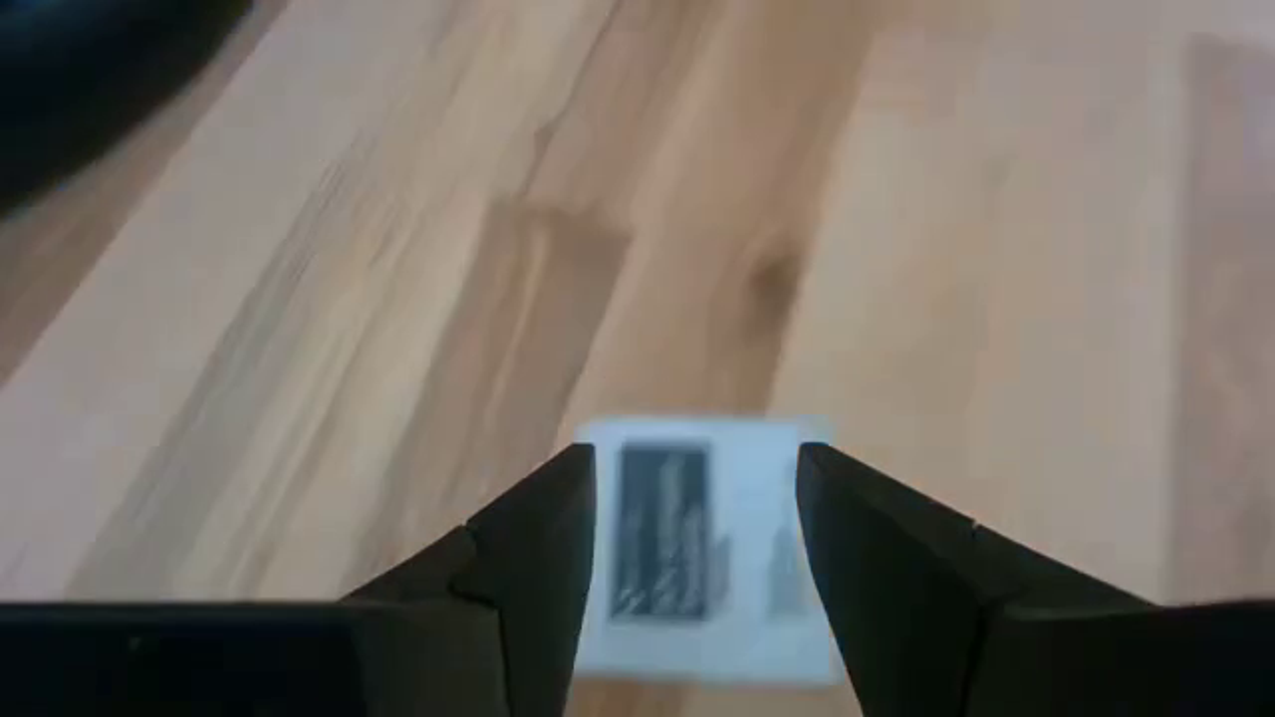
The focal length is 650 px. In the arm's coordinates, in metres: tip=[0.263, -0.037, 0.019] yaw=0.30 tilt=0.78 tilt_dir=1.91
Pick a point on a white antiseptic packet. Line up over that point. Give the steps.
White antiseptic packet: pixel (706, 610)
Where the gripper would land: (695, 518)
Offset right in the picture: about 0.001 m
Offset up in the picture: about -0.019 m
Picture right, in the arm's axes = (cos(yaw), sin(yaw)) = (cos(0.30), sin(0.30)) = (0.955, 0.296)
Picture up, in the arm's axes = (-sin(yaw), cos(yaw)) = (-0.296, 0.955)
Move = offset right * picture right + offset up * picture up = 0.001 * (0.955, 0.296) + (-0.019) * (-0.296, 0.955) = (0.007, -0.018) m
Goal = tip + move = (0.263, -0.037) + (0.007, -0.018) = (0.270, -0.055) m
Distance to move = sqrt(0.007^2 + (-0.018)^2) = 0.019 m
Lined up before the move (within 0.02 m)? 0.019 < 0.02, so yes
